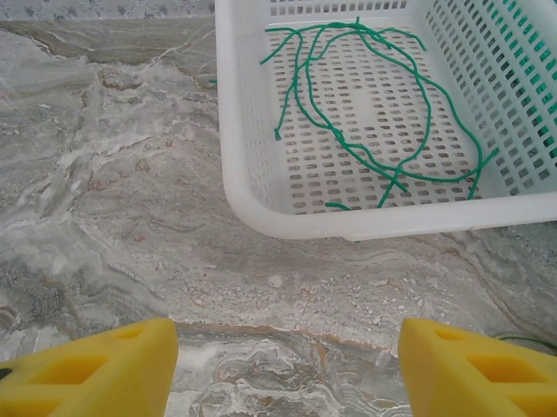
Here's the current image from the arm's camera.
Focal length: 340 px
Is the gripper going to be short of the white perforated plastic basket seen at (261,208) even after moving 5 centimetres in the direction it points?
yes
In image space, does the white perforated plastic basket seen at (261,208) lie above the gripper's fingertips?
yes
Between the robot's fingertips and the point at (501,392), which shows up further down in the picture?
the point at (501,392)
